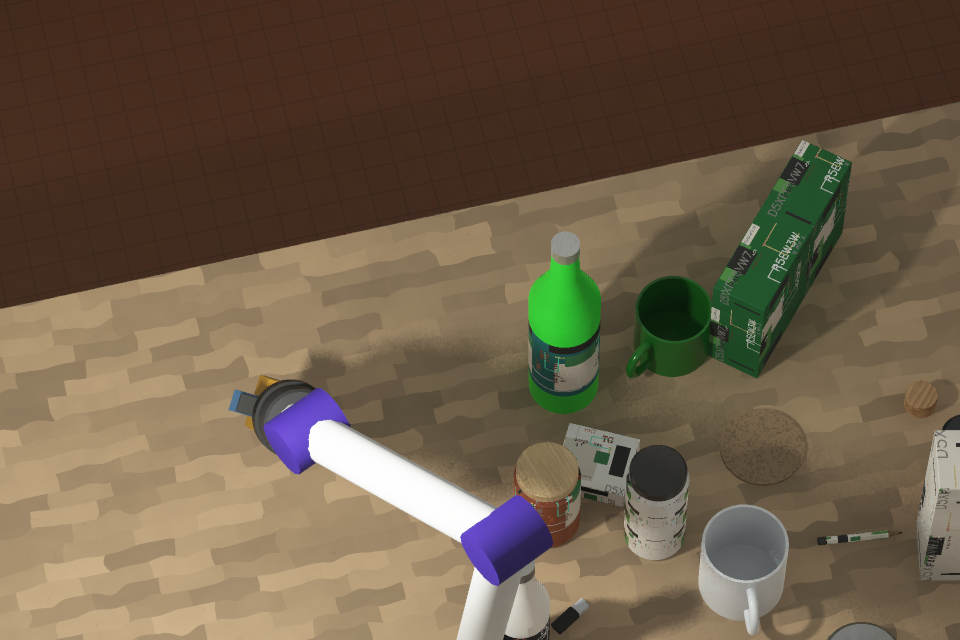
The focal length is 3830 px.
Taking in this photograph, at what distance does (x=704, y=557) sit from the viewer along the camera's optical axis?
12.996 ft

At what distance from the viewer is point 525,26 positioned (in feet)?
17.97

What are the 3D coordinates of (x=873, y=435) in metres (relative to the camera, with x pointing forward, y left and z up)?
(4.130, -0.425, -0.125)

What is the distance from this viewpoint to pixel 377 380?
4170mm

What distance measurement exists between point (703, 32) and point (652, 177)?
1.21 meters

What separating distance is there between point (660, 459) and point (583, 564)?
0.587 ft

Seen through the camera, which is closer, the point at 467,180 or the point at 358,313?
the point at 358,313

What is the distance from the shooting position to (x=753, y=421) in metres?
4.13

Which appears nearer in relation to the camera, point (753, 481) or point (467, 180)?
point (753, 481)

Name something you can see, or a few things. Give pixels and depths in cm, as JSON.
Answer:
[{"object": "box", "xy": [778, 258], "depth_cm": 406.2}, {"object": "mug", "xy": [670, 328], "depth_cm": 419.2}]

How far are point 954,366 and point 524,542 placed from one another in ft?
2.73

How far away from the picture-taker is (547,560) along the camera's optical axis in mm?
4062

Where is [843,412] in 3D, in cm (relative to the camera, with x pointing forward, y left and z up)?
(414.4, -39.4, -10.0)

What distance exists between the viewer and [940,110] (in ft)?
14.20

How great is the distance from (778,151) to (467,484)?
21.39 inches

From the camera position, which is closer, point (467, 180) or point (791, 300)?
point (791, 300)

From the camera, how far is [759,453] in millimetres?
4116

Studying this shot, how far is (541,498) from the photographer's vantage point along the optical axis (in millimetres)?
3968
